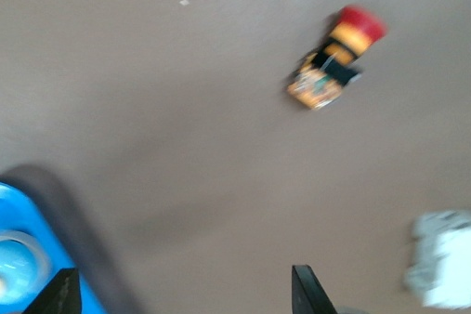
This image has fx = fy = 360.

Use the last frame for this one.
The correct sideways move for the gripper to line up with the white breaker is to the right.
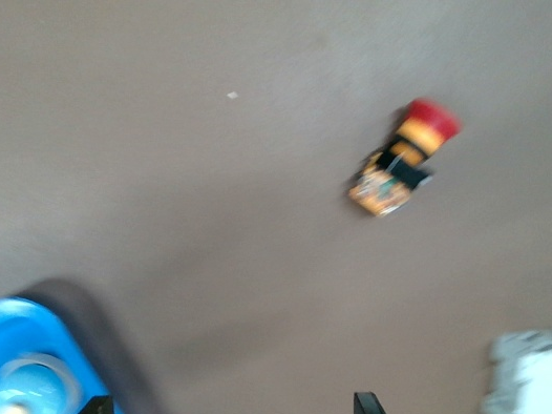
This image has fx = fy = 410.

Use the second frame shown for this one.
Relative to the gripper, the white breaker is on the right.
